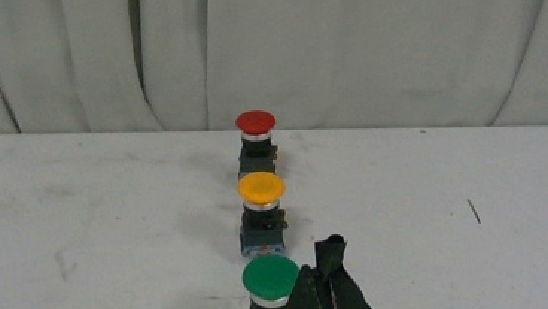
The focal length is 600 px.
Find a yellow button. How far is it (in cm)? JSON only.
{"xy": [262, 188], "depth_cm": 47.1}
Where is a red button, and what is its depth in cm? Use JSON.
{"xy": [252, 121], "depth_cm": 56.5}
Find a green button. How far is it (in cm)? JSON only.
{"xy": [268, 276], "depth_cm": 38.2}
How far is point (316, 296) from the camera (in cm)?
8.9
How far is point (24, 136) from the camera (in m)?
0.706
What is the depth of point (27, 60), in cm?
64.2
